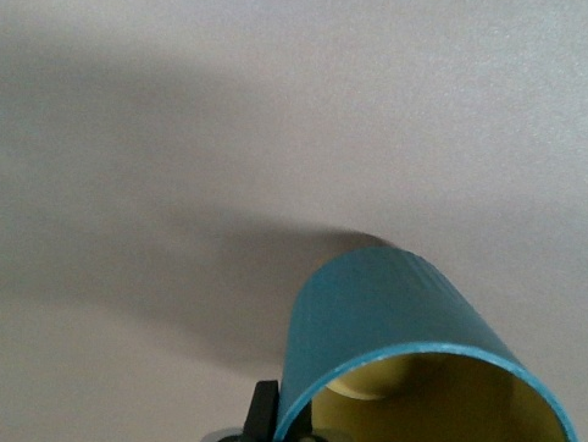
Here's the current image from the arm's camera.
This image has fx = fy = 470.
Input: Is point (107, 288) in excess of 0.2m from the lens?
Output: yep
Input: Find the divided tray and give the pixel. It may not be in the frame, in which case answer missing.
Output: missing
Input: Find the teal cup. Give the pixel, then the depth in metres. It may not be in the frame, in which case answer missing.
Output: (397, 315), 0.13m
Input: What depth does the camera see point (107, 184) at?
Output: roughly 0.22m
